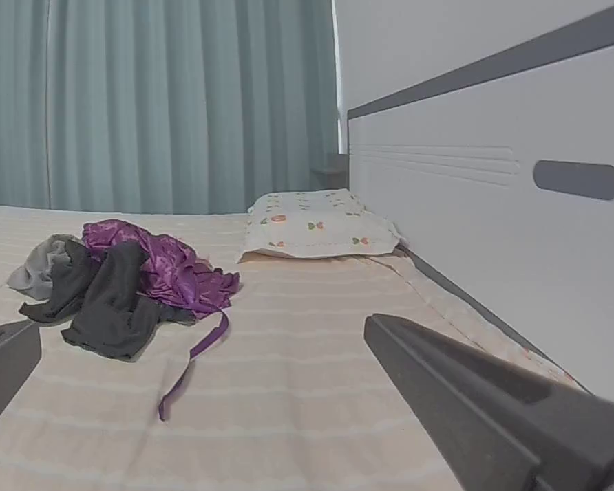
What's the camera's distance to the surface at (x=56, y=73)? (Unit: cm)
It's roughly 154.5 cm from the lens.

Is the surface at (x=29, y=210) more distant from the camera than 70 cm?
yes

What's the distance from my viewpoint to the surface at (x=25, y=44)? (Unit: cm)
Somewhere near 145.4 cm.

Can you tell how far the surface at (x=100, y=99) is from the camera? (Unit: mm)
About 1635 mm.

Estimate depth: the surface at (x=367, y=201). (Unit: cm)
About 134.3 cm.

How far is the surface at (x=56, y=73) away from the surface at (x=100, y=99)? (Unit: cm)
It comes to 35.7 cm.

